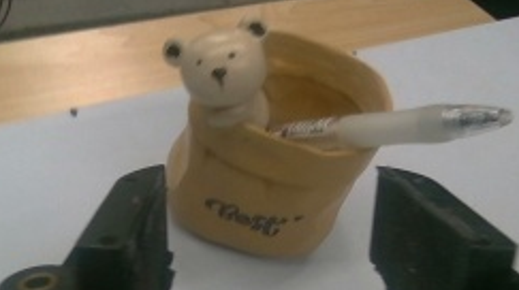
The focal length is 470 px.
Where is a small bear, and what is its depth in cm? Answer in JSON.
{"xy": [223, 62], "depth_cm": 14.6}
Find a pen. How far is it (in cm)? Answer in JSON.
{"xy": [443, 122], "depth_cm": 13.4}
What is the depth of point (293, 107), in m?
0.219
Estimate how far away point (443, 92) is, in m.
0.324
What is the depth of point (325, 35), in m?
0.379
